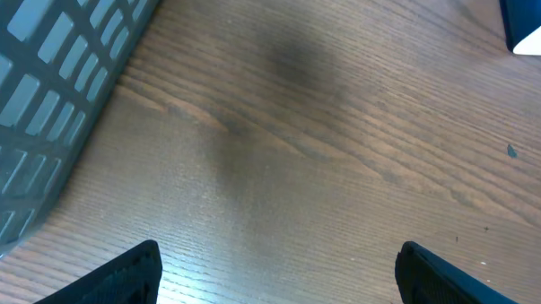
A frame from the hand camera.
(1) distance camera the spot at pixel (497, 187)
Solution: 12.4 in
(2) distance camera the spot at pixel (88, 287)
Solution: 2.5 in
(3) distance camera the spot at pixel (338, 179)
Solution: 11.3 in
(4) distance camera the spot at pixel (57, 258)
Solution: 9.4 in
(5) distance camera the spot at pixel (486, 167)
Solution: 12.4 in
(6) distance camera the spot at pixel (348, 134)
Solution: 11.7 in
